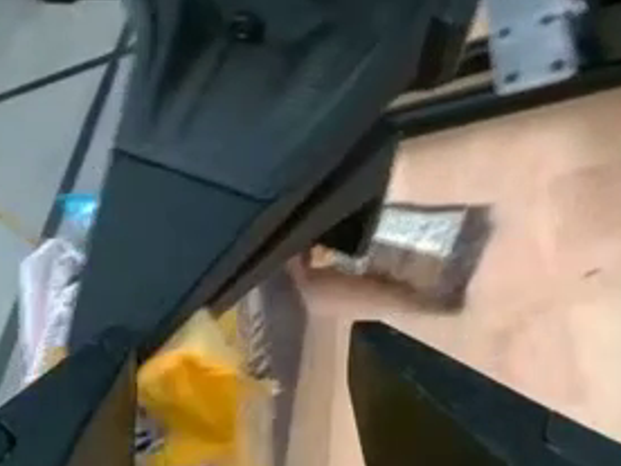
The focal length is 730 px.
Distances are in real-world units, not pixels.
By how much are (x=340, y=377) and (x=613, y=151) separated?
0.228m

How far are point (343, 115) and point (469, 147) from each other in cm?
45.9

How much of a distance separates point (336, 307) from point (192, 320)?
0.403m

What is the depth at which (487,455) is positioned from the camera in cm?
7.2

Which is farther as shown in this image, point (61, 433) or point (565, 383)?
point (565, 383)

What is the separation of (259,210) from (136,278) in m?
0.022

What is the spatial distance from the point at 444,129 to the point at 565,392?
231 millimetres

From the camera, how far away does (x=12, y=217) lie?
7.686 feet

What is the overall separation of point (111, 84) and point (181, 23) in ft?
8.724

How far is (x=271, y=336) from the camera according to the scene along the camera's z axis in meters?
0.472

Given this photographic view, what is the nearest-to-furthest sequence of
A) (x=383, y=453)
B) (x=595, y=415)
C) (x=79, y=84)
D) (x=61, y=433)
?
1. (x=61, y=433)
2. (x=383, y=453)
3. (x=595, y=415)
4. (x=79, y=84)

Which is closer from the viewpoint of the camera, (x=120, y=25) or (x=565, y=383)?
(x=565, y=383)

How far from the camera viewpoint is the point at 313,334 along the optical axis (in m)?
0.509

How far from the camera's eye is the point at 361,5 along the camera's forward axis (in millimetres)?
117

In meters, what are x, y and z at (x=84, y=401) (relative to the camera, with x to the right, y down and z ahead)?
(-0.024, 0.018, 0.075)

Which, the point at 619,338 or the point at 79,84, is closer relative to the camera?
the point at 619,338

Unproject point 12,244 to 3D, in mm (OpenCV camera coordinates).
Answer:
(-971, 38, 2248)

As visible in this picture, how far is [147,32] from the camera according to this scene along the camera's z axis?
0.121 meters

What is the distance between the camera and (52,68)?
2.916 metres

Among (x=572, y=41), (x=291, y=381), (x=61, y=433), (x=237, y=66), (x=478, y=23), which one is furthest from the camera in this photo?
(x=478, y=23)

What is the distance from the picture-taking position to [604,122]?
0.530 meters

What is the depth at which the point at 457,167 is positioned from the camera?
0.554m

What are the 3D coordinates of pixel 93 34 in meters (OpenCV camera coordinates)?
(-0.916, -0.839, 2.953)
